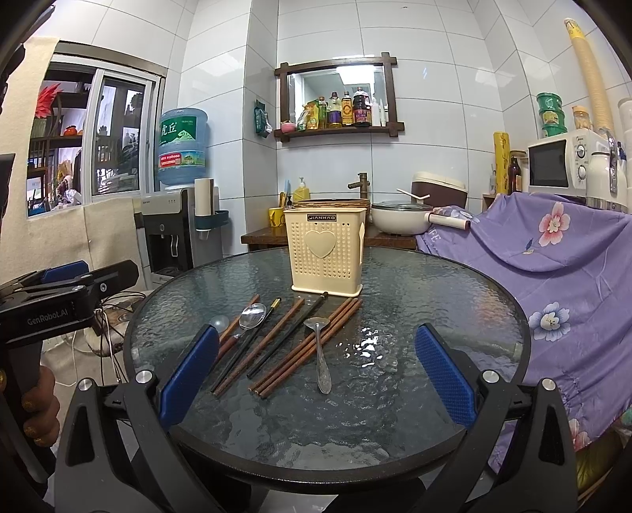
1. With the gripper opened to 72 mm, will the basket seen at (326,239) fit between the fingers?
no
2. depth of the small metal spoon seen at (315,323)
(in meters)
roughly 0.331 m
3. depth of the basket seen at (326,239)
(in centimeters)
roughly 41.9 cm
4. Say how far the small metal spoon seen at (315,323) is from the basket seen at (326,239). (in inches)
roughly 6.0 in
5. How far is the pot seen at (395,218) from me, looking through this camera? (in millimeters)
roughly 934 mm
